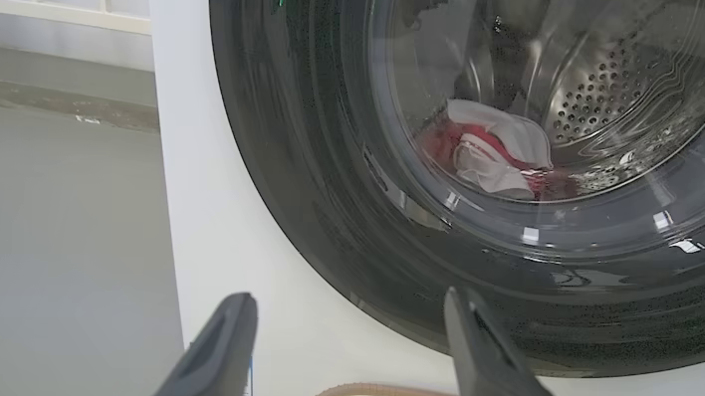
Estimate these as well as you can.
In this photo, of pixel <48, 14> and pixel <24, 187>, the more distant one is pixel <48, 14>.
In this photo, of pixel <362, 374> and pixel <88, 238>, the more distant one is pixel <88, 238>.
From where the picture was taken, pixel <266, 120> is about 31.0 cm away.
